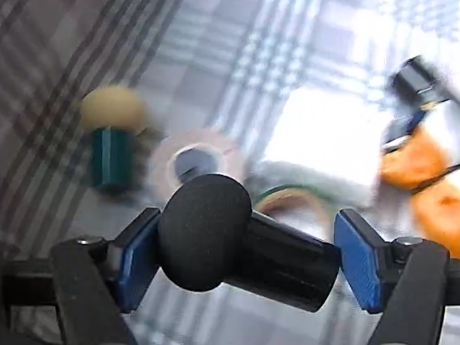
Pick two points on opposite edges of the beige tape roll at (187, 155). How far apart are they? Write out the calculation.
Real size ≈ 4.7 cm
Opposite edges: (148, 173), (239, 149)
Size in pixels = √((239 − 148)² + (173 − 149)²) = 94 px
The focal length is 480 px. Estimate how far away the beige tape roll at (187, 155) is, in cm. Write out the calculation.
Distance from the camera = focal length × real size / size in pixels = 480 × 4.7 / 94 = 24.0 cm
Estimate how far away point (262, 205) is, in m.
0.23
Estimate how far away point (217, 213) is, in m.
0.13
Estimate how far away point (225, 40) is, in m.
0.31
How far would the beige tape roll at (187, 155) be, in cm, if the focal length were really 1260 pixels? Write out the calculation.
Distance from the camera = focal length × real size / size in pixels = 1260 × 4.7 / 94 = 63.0 cm
